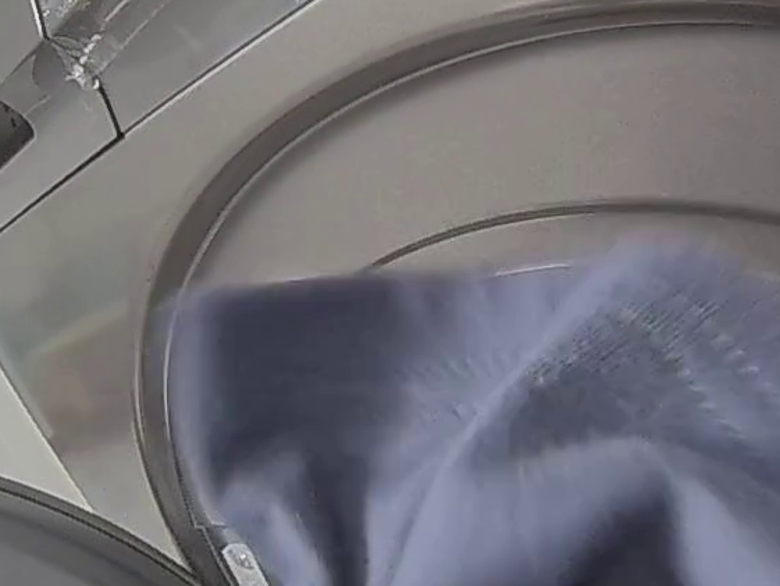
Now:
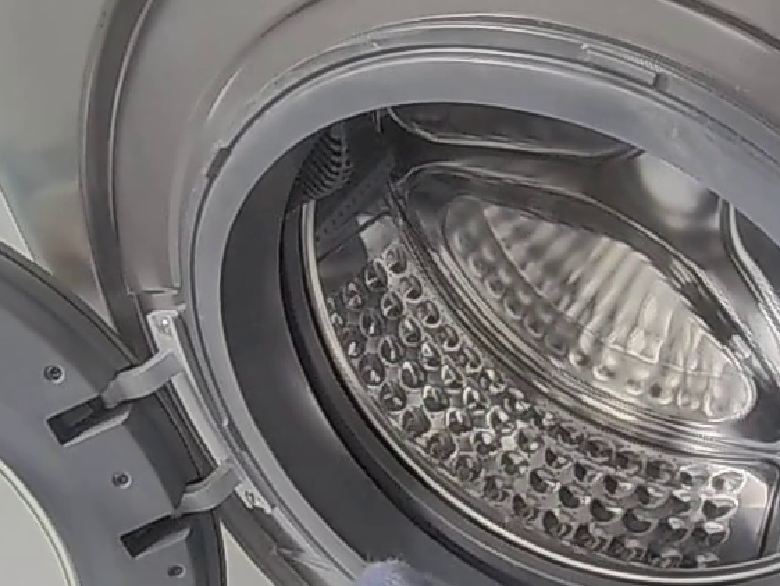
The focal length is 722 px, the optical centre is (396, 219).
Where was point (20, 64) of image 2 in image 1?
[50, 309]
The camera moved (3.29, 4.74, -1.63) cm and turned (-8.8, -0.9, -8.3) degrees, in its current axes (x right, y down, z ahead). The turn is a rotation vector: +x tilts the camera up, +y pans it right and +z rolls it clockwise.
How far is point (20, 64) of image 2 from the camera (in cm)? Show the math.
Match in image 1: (50, 309)
Lens distortion: too large to triangulate
Estimated depth: about 32.9 cm
